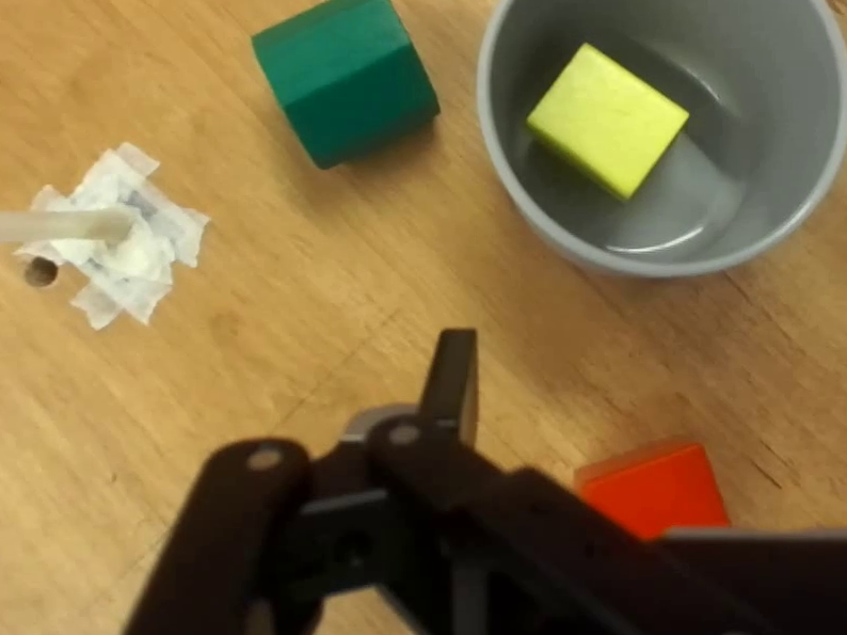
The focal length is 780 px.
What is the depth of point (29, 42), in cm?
23.3
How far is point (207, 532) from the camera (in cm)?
9.3
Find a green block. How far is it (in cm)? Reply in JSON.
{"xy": [348, 74], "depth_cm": 19.6}
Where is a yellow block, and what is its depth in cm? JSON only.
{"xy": [606, 120], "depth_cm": 20.2}
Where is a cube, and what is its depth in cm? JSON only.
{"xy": [657, 492], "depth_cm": 19.1}
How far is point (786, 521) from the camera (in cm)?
22.2
